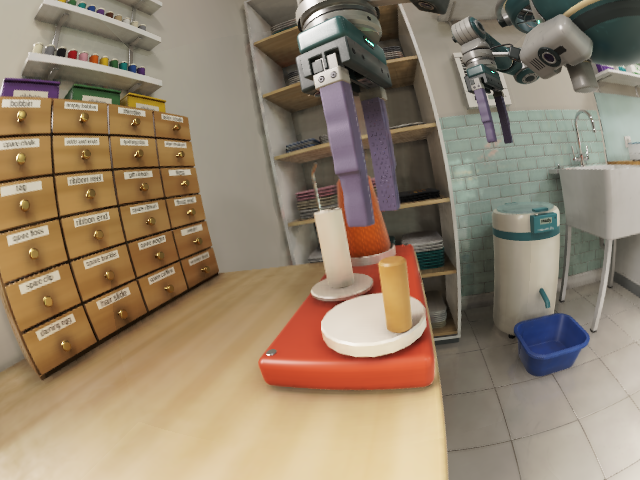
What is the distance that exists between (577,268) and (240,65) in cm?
250.8

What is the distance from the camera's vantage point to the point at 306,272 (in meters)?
0.510

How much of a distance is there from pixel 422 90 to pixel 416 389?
4.554ft

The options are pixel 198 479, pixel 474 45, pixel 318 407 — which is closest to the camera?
pixel 198 479

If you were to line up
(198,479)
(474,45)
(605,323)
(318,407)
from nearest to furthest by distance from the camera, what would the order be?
(198,479) < (318,407) < (474,45) < (605,323)

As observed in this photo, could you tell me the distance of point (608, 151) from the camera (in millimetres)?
1025

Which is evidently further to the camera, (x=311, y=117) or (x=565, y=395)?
(x=311, y=117)

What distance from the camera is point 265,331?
0.983 feet

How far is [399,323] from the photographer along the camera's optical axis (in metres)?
0.164

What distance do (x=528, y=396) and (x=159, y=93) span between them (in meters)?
1.763

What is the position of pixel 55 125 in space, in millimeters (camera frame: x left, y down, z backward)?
(403, -174, -239)

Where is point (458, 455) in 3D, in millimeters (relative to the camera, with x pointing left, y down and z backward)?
(-480, 746, -630)

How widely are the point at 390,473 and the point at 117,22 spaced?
956mm

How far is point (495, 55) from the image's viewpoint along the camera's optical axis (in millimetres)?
344

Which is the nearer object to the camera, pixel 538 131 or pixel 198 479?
pixel 198 479

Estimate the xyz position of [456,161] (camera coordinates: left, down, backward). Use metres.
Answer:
(-0.818, -0.471, -1.421)

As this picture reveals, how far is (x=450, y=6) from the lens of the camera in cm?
102.5

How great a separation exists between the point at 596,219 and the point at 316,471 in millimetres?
1578

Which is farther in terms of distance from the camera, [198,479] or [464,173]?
[464,173]

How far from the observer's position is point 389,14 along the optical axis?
104.5 cm

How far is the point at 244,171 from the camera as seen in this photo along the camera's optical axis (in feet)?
3.657

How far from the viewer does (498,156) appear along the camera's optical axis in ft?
4.373

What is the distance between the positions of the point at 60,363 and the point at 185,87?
90.6cm
